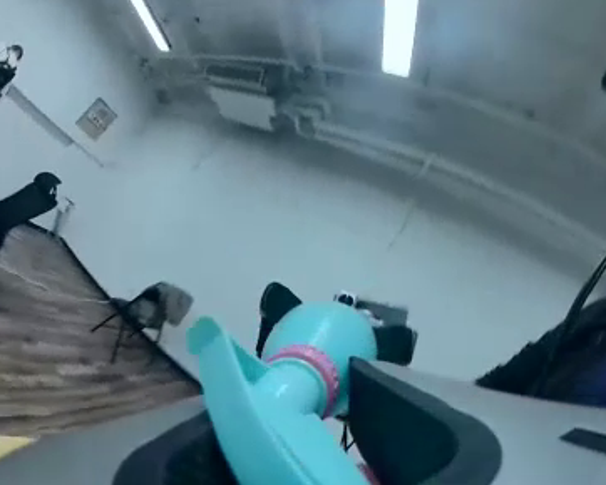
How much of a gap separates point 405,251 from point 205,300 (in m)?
2.160

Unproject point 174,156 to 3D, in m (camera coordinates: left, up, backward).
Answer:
(1.919, 1.296, -3.465)

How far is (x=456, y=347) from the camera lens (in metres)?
2.037

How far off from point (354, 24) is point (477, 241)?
7.984 ft

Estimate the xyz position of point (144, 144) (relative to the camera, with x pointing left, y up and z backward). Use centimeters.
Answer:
(266.1, 165.2, -371.7)

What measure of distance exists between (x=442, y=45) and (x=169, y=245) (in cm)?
355.9

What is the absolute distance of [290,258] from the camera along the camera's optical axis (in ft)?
8.515

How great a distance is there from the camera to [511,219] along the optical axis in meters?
2.279

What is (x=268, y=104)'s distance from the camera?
2.710 meters

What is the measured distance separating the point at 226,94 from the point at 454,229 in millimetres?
3116

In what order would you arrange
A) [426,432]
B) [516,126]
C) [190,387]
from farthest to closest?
[190,387], [516,126], [426,432]

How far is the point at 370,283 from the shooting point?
237.8 cm

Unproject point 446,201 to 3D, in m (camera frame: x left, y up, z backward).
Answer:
(-1.545, 0.446, -2.504)

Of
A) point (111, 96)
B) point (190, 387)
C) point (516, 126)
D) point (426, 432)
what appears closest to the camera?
point (426, 432)

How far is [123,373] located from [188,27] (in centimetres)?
414.2

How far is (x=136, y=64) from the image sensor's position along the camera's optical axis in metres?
3.347

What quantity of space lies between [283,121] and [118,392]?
3.314 metres

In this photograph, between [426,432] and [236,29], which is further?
[236,29]

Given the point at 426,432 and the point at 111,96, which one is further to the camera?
the point at 111,96

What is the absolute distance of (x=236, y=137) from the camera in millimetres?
3345

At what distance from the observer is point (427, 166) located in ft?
7.452

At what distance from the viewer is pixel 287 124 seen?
10.129 ft

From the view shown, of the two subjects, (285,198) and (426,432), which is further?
(285,198)
